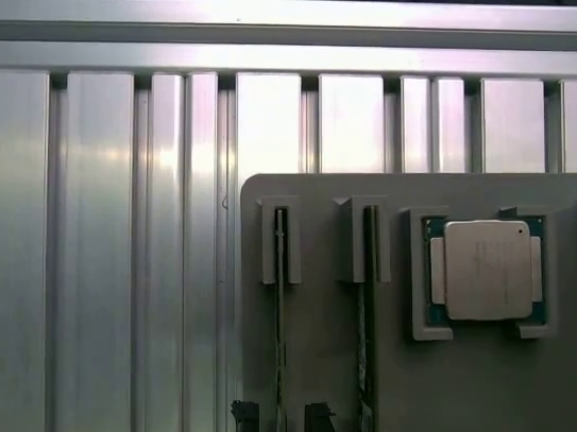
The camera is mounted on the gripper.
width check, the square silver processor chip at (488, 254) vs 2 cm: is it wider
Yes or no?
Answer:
yes
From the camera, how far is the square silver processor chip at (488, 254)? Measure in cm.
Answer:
17.8
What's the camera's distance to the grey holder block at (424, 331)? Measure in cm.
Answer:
18.0
